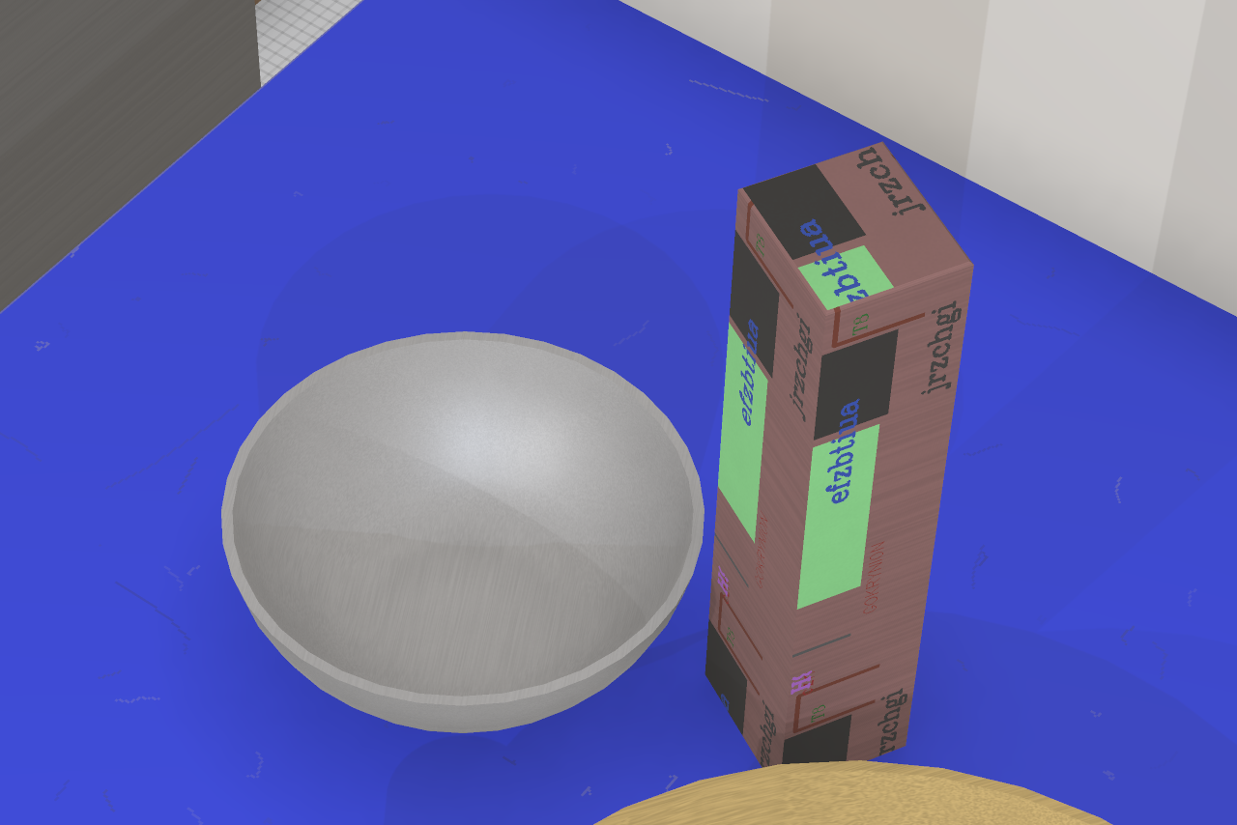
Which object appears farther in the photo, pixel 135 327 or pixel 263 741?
pixel 135 327

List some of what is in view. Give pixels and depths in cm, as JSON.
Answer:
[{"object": "box", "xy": [832, 455], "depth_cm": 85.7}]

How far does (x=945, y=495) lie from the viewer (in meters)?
1.030

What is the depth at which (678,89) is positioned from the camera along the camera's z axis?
1.137 m

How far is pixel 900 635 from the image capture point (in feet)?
3.047

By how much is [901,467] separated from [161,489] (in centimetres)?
25.1

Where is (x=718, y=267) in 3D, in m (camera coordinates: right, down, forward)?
(0.030, -0.044, 1.087)

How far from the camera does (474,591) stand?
99.8cm

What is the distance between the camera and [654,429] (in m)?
0.984

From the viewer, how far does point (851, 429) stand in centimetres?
85.2

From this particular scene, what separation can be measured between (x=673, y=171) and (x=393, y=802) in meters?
0.250

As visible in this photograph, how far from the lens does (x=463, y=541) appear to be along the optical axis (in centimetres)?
101.0

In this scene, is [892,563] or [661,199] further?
[661,199]

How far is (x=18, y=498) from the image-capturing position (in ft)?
3.351

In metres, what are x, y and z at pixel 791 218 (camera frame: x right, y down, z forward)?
(0.040, -0.045, 0.834)

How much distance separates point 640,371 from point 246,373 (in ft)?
0.380

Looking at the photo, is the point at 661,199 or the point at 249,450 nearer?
the point at 249,450

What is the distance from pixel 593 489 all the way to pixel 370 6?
22.9 cm
